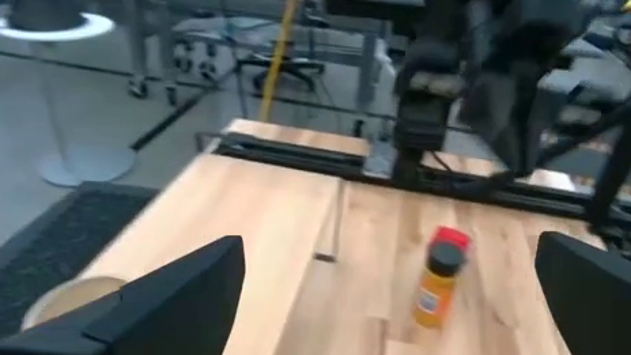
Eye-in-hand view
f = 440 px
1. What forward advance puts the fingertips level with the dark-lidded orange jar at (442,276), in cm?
36.4 cm
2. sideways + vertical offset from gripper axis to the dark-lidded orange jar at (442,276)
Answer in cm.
right 9.5 cm; down 23.6 cm
